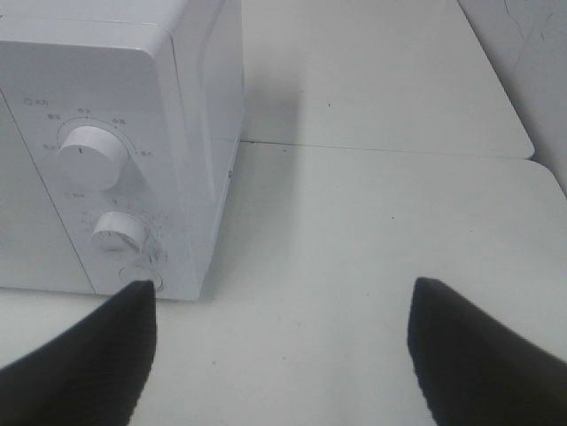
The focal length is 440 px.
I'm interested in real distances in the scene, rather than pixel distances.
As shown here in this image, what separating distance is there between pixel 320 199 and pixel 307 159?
7.3 cm

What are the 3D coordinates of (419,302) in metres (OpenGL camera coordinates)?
(0.035, -0.027, -0.114)

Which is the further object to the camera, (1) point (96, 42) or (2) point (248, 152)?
(2) point (248, 152)

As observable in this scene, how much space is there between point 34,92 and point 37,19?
40 mm

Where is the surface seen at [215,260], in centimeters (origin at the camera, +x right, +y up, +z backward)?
(-6.8, -6.5, -44.8)

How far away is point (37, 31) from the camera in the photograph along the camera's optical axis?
0.238 meters

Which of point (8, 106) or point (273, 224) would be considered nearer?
point (8, 106)

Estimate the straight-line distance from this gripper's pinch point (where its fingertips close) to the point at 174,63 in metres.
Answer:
0.193

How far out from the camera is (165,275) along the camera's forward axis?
1.215 ft

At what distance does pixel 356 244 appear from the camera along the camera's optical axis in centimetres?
46.8

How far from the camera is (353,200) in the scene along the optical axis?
1.692 ft

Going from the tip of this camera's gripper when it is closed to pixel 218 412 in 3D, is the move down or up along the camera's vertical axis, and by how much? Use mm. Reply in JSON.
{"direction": "down", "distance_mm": 135}

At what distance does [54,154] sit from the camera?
284mm

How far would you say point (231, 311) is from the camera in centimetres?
40.7

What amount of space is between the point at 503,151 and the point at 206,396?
47.6cm

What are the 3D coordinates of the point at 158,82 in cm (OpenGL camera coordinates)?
(-6.9, 6.3, -24.4)

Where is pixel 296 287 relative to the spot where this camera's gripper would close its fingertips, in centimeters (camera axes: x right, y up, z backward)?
(1.2, -5.7, -30.7)

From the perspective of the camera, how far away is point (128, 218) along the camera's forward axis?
1.035 feet

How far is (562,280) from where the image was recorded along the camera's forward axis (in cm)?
44.7

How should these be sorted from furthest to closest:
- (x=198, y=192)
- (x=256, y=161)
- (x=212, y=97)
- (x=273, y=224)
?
(x=256, y=161)
(x=273, y=224)
(x=212, y=97)
(x=198, y=192)

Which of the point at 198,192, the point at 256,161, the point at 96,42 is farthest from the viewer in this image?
the point at 256,161

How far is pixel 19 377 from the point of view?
0.238ft

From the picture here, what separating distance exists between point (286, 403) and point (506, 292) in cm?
23.9

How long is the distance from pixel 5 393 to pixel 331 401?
0.324 metres

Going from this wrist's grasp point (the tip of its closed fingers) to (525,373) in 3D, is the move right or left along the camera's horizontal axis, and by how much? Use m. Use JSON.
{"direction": "right", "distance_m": 0.040}

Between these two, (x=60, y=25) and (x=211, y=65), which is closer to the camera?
(x=60, y=25)

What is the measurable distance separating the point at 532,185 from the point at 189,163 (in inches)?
17.19
